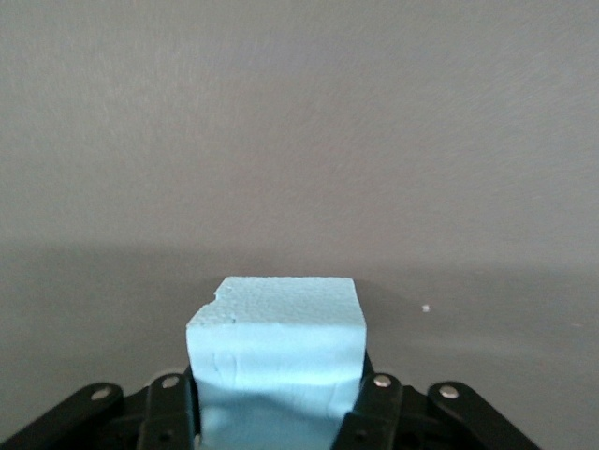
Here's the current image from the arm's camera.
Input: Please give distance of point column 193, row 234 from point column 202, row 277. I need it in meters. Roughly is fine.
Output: About 0.02 m apart.
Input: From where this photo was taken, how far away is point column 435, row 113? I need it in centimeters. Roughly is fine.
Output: I'd say 17 cm.
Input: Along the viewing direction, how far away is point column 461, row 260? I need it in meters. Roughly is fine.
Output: Looks like 0.18 m.
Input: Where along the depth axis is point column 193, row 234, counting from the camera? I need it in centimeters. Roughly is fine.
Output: It's 18 cm away.
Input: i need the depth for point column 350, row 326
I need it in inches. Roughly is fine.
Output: The camera is 5 in from point column 350, row 326.
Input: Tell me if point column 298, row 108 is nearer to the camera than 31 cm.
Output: Yes
